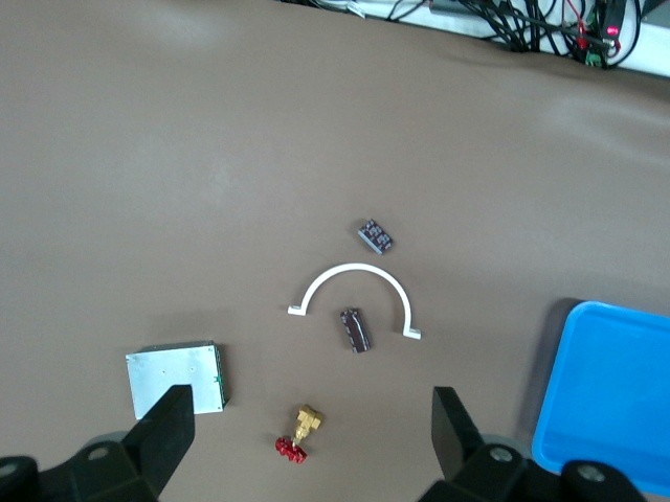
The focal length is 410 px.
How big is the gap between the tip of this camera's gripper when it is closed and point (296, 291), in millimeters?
452

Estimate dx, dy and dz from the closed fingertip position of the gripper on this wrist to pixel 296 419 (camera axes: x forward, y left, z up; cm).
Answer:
(46.0, 5.4, -19.2)

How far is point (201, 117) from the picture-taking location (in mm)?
595

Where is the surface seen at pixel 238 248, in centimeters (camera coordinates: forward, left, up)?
(60.8, 15.0, 1.1)

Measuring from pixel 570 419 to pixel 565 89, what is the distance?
1.654ft

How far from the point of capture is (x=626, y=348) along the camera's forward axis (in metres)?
0.618

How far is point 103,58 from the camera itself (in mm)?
589

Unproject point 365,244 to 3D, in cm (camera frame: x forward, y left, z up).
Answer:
(60.9, -4.1, 1.7)

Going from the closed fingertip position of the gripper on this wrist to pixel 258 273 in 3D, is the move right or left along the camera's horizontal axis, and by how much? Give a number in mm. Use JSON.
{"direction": "left", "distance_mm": 110}

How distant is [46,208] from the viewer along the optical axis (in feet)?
1.973

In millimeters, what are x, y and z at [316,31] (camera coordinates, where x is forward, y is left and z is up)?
(589, 32, 327)

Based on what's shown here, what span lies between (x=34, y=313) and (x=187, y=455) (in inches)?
12.61

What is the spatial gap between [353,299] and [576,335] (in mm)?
346

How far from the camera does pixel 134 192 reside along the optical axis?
1.973 ft

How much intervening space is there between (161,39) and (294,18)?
0.646 feet

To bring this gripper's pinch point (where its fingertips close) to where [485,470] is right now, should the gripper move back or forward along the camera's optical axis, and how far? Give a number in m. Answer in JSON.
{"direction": "back", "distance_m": 0.066}

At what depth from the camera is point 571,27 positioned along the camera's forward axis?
0.585 meters

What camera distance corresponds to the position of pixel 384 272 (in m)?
0.594

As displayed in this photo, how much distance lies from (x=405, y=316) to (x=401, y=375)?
10.0 centimetres

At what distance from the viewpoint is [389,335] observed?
61.8 centimetres

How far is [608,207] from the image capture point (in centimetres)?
60.7

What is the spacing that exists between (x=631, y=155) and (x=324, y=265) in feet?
1.608
